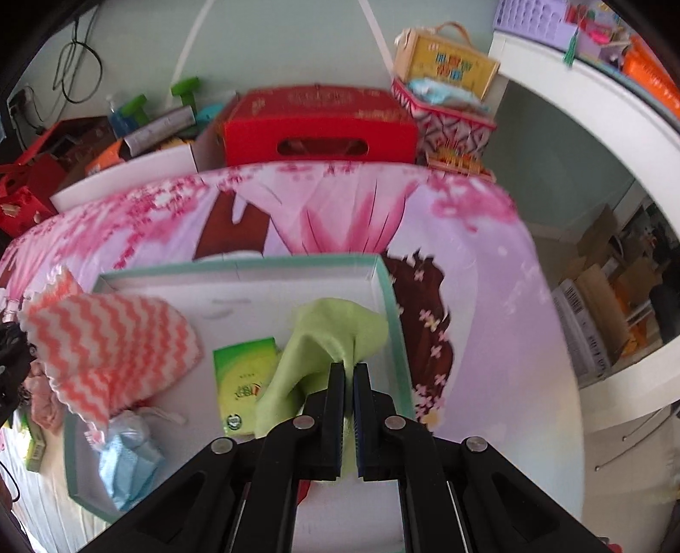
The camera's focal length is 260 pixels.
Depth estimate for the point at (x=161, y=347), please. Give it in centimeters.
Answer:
15.3 cm
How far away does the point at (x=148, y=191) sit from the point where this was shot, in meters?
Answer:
0.310 m
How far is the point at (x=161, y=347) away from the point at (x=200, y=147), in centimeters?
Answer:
34.6 cm
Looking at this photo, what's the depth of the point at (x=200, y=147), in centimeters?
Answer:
35.3 cm
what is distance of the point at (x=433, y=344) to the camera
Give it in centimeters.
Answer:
20.1 cm
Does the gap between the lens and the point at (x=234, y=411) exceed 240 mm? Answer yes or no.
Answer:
No
